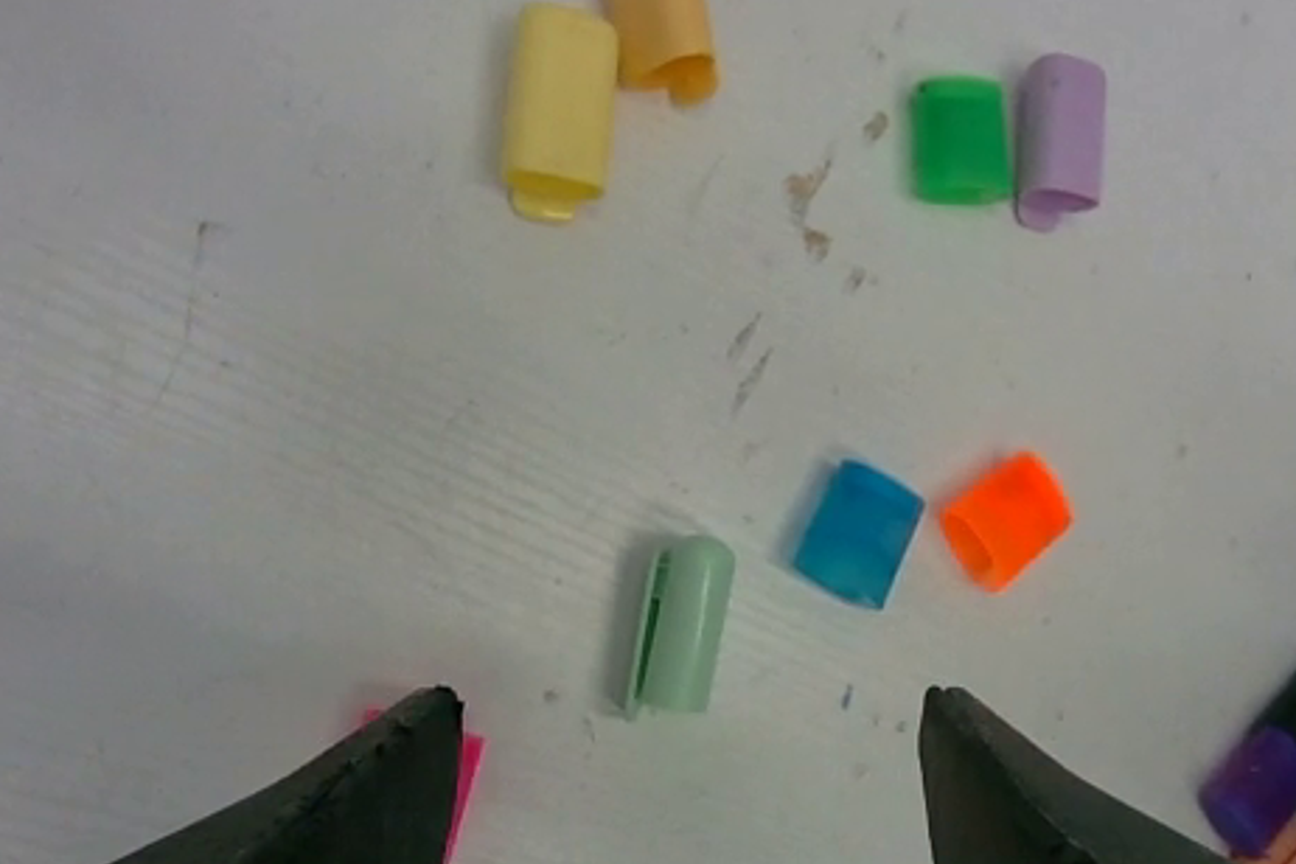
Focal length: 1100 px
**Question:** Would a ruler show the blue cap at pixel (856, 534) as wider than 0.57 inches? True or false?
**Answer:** true

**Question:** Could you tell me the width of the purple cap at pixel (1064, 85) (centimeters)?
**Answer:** 2.3 centimeters

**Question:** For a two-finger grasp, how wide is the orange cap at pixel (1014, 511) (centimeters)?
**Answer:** 3.3 centimeters

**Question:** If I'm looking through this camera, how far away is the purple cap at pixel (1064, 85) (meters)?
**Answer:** 0.296 meters

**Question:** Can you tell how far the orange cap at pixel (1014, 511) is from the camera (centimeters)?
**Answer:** 29.1 centimeters

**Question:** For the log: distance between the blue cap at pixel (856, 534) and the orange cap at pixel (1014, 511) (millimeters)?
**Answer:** 47 millimeters

